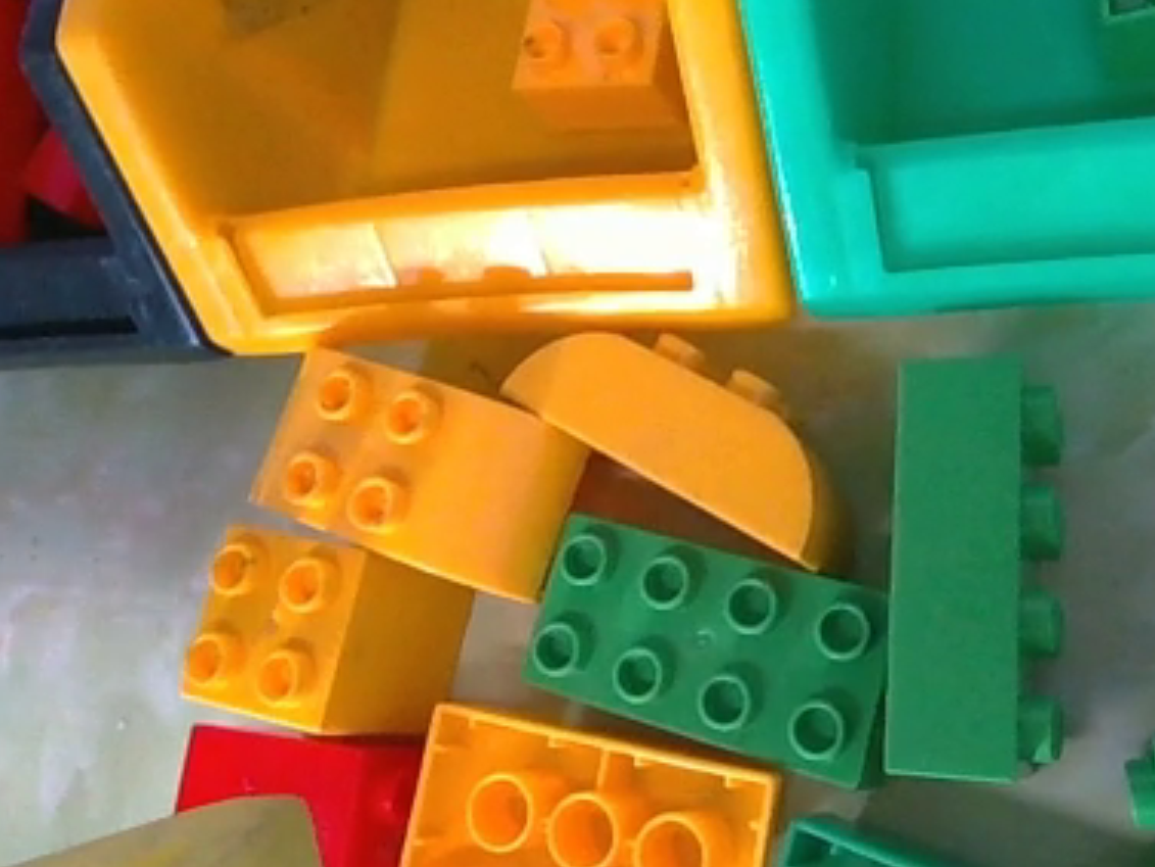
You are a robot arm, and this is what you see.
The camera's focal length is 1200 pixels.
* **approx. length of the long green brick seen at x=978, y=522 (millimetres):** 63
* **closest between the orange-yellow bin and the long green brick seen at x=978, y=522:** long green brick
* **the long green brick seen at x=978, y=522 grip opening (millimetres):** 20
